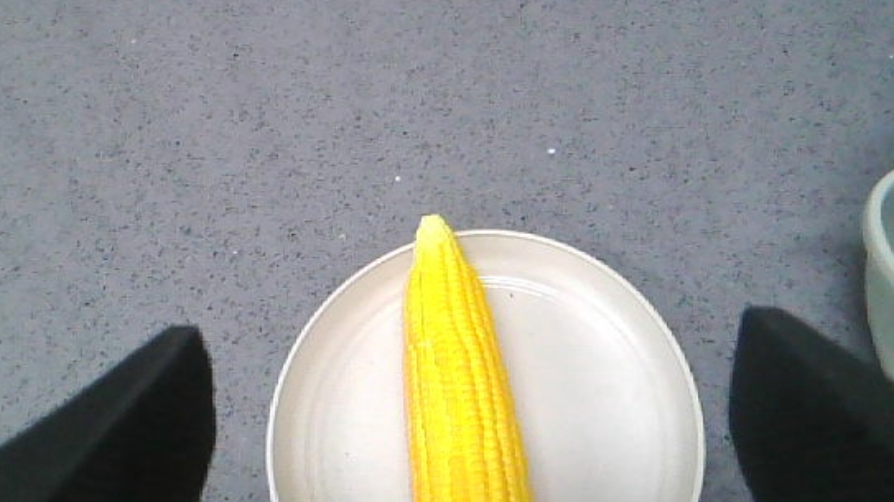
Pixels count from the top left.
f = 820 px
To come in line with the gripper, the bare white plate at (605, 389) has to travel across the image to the left.
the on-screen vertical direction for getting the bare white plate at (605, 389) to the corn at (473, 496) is down
